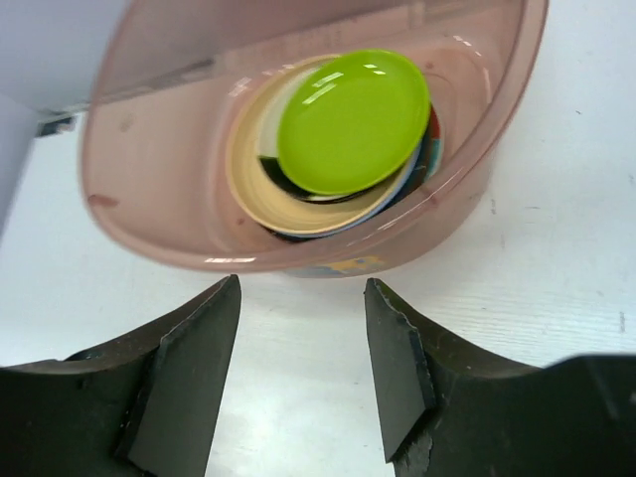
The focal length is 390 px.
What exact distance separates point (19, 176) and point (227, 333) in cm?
85.5

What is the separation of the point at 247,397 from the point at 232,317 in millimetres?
297

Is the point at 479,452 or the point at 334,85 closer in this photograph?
the point at 479,452

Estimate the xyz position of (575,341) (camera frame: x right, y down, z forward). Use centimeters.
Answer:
(19.8, 7.4, 29.6)

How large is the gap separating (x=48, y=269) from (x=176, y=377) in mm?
665

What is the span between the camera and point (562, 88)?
0.358 meters

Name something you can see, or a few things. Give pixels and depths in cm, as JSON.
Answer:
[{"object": "lime green plate", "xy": [353, 119], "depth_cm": 36.2}, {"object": "plastic bin", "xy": [149, 199], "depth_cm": 39.3}]

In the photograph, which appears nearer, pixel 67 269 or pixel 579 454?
pixel 579 454

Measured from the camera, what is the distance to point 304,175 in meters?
0.364

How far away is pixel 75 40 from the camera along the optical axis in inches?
22.98

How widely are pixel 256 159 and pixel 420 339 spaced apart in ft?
1.163

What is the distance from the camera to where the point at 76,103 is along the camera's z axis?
73.8cm

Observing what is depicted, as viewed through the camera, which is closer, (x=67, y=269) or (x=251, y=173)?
(x=251, y=173)

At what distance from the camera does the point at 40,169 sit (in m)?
0.722

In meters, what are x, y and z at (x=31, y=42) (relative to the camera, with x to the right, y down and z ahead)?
(-0.446, -0.314, 0.598)

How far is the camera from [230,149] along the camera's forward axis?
0.421 m

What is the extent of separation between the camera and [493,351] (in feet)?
1.044

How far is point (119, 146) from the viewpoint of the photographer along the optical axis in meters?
0.403
